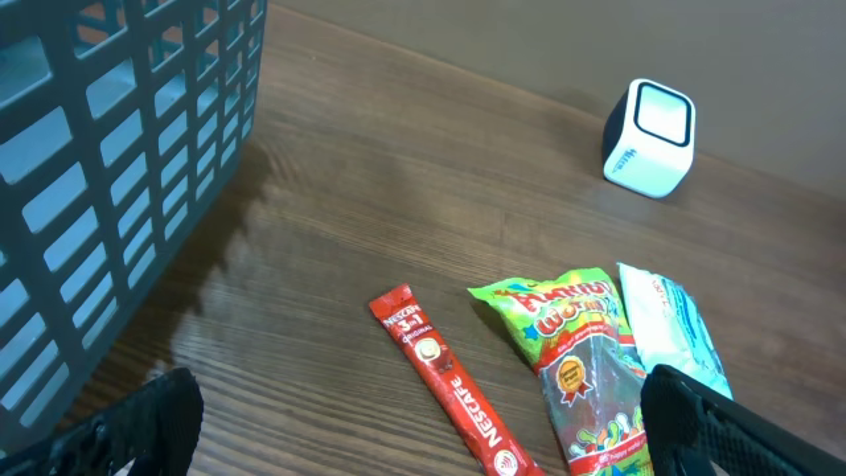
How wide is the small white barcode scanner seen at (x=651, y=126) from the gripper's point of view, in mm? Around 109 mm.
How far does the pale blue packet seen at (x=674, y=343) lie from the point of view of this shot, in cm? Around 32.6 cm.
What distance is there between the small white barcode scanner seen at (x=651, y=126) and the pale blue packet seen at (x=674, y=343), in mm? Around 280 mm.
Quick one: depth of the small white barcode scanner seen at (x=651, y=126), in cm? Around 49.6 cm.
